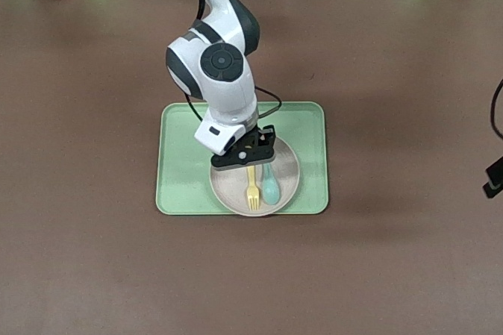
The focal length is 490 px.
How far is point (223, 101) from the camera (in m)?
0.804
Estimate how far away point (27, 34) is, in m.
1.262
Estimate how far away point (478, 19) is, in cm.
125.2
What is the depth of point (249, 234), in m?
1.070
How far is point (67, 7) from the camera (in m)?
1.290
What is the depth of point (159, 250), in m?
1.061
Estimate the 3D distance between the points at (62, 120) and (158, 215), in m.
0.337
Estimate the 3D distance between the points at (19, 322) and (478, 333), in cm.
93.3
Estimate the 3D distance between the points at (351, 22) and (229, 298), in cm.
73.5
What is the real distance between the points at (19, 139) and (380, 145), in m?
0.849
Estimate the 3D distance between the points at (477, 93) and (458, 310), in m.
0.505
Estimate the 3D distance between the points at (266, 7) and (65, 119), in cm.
57.2
